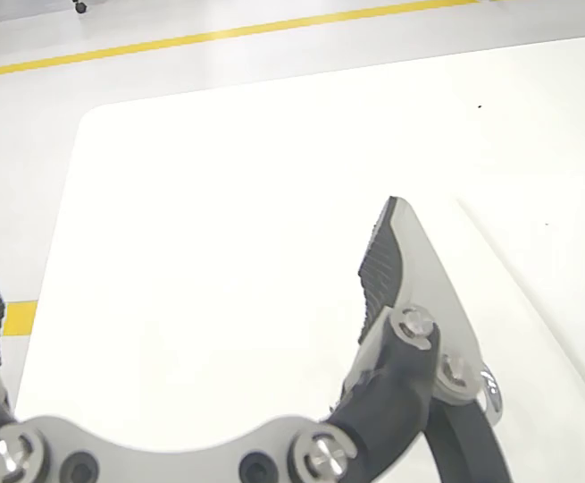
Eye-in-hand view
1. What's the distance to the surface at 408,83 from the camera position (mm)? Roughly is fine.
477
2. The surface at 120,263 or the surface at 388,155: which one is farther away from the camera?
surface at 388,155
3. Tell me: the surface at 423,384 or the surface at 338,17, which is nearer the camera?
surface at 423,384
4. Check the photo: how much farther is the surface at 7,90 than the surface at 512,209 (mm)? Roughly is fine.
1418
